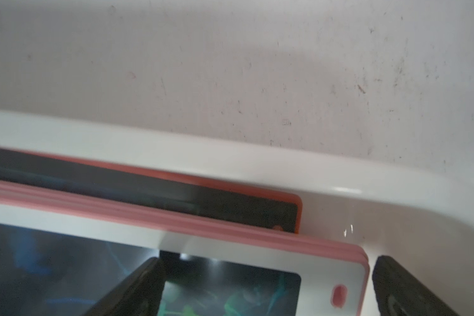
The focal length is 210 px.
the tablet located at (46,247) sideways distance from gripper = 88mm left.
